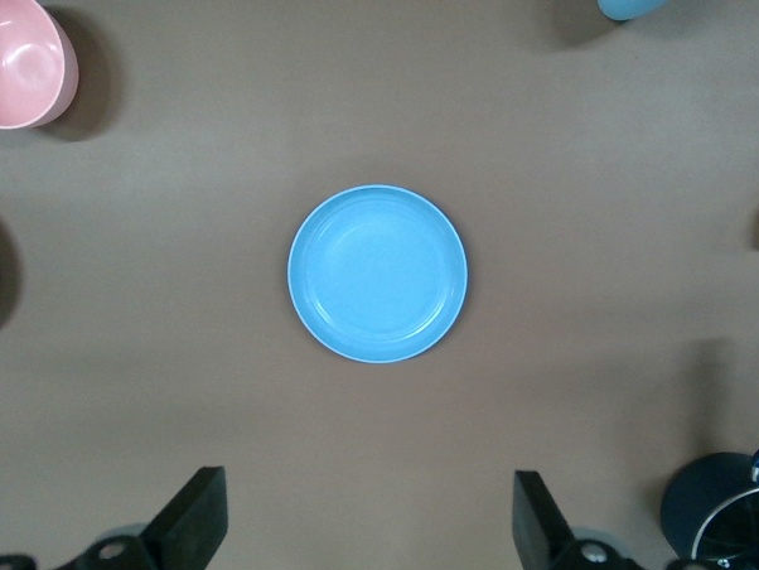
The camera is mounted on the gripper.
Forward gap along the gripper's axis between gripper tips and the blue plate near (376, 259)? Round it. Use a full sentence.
Looking down the gripper's axis, the fingertips are behind the blue plate near (376, 259) by 40cm.
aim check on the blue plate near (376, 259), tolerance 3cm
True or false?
False.
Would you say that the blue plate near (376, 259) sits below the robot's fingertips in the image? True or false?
False.
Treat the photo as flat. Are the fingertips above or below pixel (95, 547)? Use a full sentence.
In the photo, the fingertips are above pixel (95, 547).
